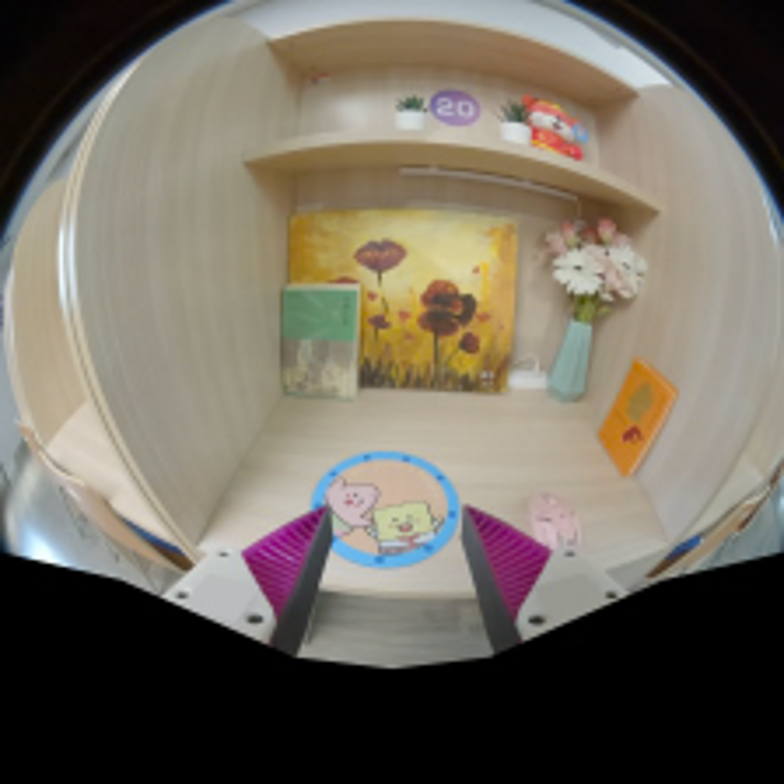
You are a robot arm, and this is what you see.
(1) Tell me how long the green book is, end to end.
Options: 61mm | 121mm | 240mm
Solution: 240mm
(2) Which of the orange card and the green book is at the greater distance from the camera?
Options: the orange card | the green book
Solution: the green book
